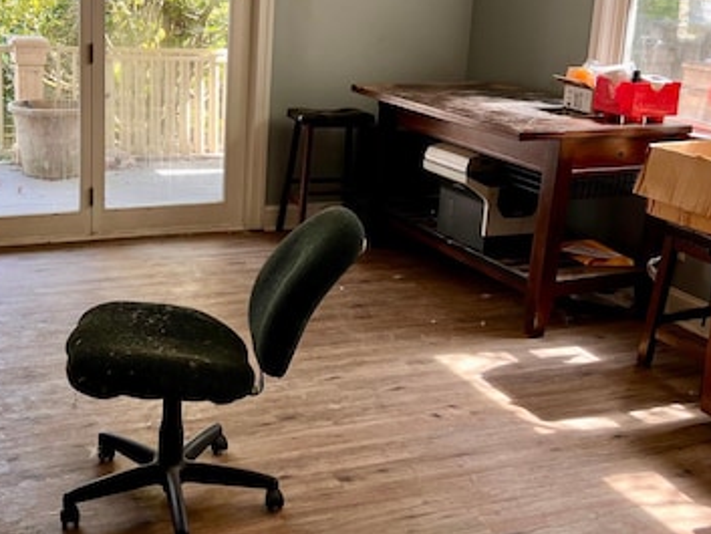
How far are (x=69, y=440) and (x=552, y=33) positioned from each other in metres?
3.25

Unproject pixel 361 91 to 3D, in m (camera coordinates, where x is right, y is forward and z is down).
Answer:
(0.03, 4.71, -0.92)

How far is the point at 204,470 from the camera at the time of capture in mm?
2457

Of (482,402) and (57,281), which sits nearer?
(482,402)

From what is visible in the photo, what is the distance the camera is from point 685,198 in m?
3.36

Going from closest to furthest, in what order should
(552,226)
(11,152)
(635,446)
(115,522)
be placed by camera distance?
(115,522) < (635,446) < (552,226) < (11,152)

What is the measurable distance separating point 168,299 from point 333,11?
6.38 feet

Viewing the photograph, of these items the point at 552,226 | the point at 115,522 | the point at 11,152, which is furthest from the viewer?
the point at 11,152

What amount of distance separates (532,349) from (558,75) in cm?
162

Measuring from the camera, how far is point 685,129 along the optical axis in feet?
12.7

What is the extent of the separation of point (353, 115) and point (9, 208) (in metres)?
1.86

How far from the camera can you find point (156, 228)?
487cm

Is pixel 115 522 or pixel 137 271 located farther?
pixel 137 271

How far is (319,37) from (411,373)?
225 centimetres

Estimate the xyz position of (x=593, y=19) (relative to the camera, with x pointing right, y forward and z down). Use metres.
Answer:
(1.15, 4.45, -1.21)

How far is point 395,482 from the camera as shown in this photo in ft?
8.91

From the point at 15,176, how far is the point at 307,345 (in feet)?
6.29

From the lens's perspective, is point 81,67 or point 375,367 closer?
point 375,367

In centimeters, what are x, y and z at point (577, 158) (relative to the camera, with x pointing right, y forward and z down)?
(87, 367, -44)

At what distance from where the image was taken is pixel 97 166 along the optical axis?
460 centimetres

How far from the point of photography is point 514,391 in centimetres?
337

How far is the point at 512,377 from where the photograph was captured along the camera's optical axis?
349 cm

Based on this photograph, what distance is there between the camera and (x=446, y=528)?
2.52 m
